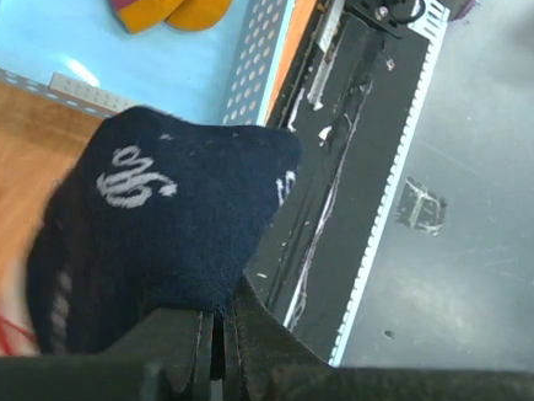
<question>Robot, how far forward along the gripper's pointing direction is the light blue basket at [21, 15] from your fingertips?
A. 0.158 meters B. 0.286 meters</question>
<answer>B.</answer>
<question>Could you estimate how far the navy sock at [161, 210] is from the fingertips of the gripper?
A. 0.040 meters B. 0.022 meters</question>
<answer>A.</answer>
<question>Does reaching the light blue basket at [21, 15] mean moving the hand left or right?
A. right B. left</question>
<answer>B.</answer>
